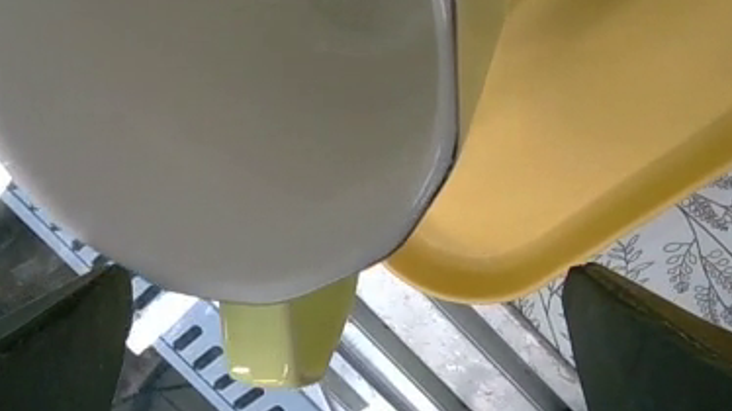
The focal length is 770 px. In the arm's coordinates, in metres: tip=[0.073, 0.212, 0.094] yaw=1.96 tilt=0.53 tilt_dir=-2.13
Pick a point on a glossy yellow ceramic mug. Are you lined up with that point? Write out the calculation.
Glossy yellow ceramic mug: pixel (159, 87)
Going straight down, the gripper lands at: (448, 125)
Gap right in the picture ≈ -0.035 m
Gap up in the picture ≈ 0.037 m
Picture right, in the arm's axes = (cos(yaw), sin(yaw)) = (cos(1.96), sin(1.96)) = (-0.379, 0.925)
Picture up, in the arm's axes = (-sin(yaw), cos(yaw)) = (-0.925, -0.379)
Move = gap right * picture right + gap up * picture up = -0.035 * (-0.379, 0.925) + 0.037 * (-0.925, -0.379) = (-0.021, -0.046) m
Goal = tip + move = (0.073, 0.212) + (-0.021, -0.046) = (0.052, 0.166) m
Distance to move = sqrt((-0.021)^2 + (-0.046)^2) = 0.051 m
Lined up (within 0.02 m)? 0.051 >= 0.02, so no
